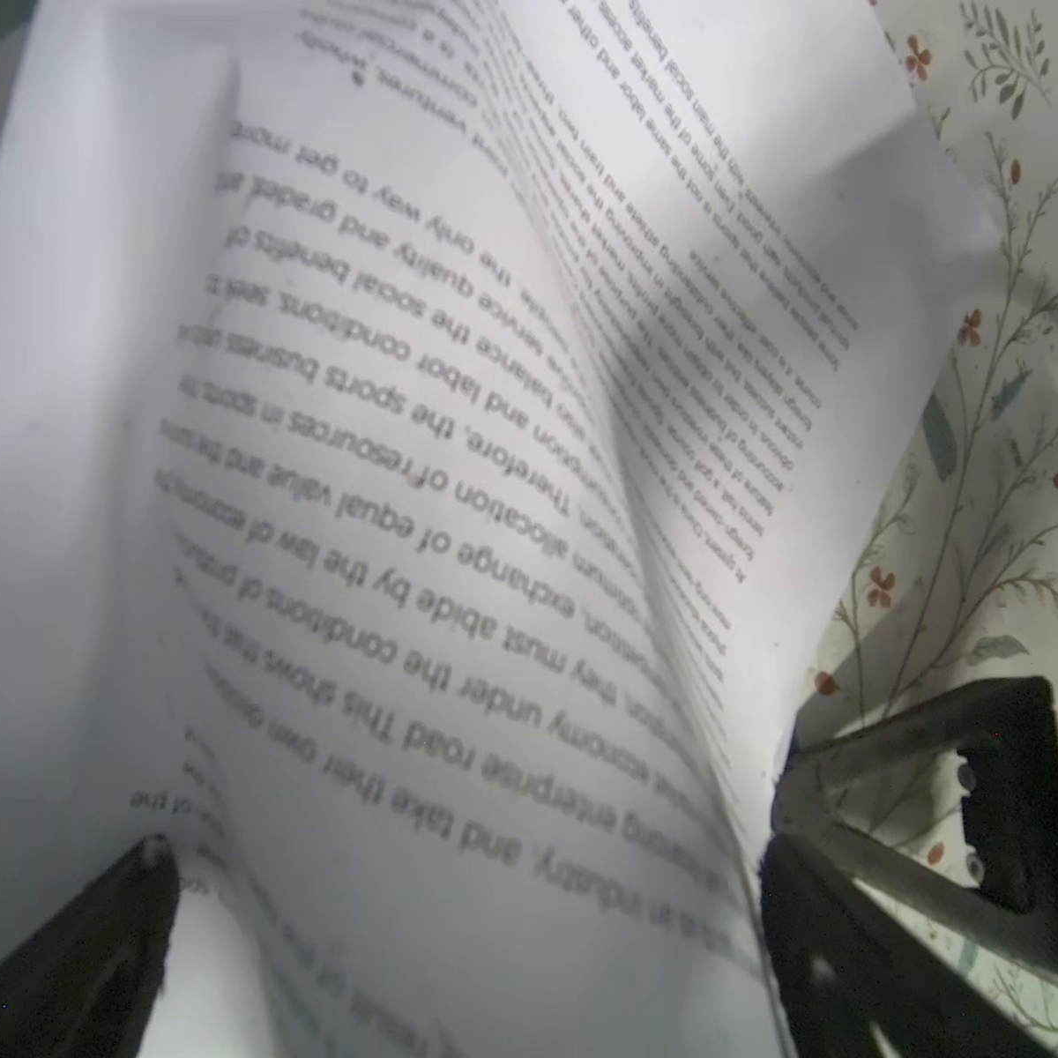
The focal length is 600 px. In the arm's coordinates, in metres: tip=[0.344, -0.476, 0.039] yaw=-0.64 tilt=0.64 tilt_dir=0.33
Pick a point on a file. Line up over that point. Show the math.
File: at (398, 459)
Where the gripper would land: (416, 817)
Error right in the image ≈ -0.017 m
Error up in the image ≈ 0.057 m
Image right, in the arm's axes = (cos(yaw), sin(yaw)) = (cos(-0.64), sin(-0.64)) = (0.802, -0.597)
Image up, in the arm's axes = (-sin(yaw), cos(yaw)) = (0.597, 0.802)
Move = error right · image right + error up · image up = -0.017 · (0.802, -0.597) + 0.057 · (0.597, 0.802) = (0.020, 0.056) m
Target = tip + move = (0.344, -0.476) + (0.020, 0.056) = (0.364, -0.420) m
Length of the move = √(0.020² + 0.056²) = 0.059 m
Lined up to begin with (within 0.02 m)? 0.059 ≥ 0.02, so no
